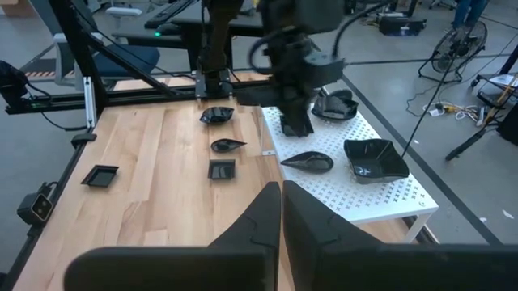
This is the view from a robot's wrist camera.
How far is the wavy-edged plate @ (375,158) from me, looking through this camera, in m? 0.44 meters
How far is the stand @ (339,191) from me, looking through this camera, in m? 0.42 meters
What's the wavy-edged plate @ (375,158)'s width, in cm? 8 centimeters
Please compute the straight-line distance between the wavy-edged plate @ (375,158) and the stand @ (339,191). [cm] 9 centimeters
